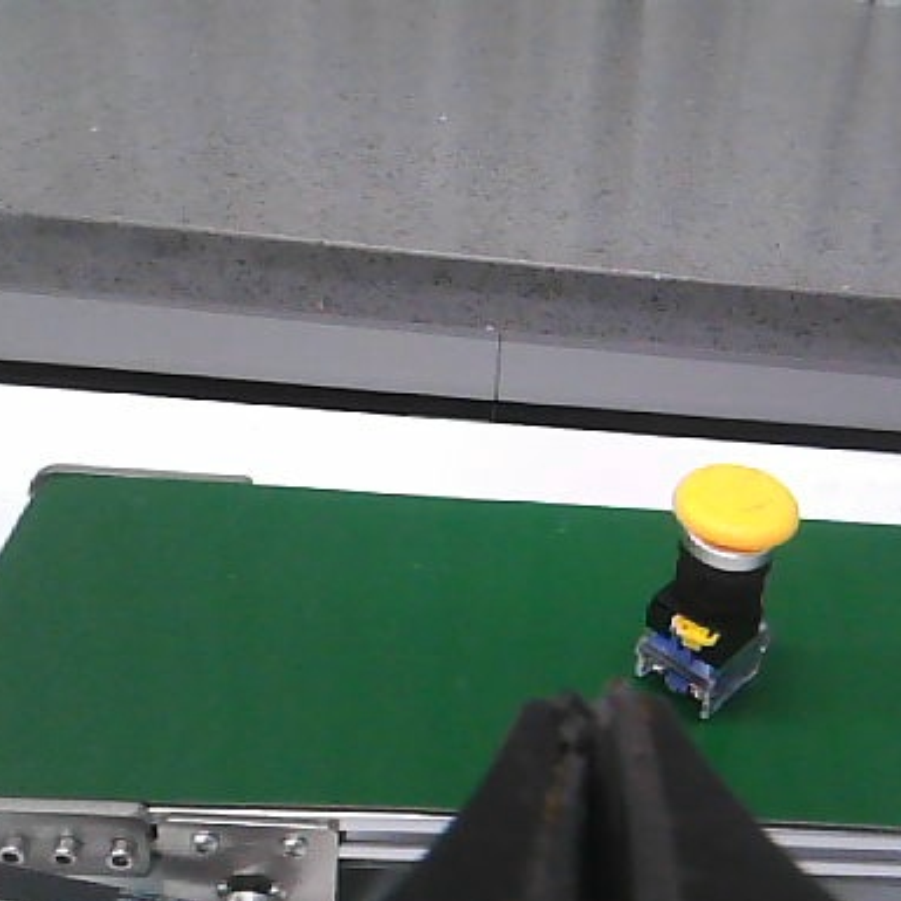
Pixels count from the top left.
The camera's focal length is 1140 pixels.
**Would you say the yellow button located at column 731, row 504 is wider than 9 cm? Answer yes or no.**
no

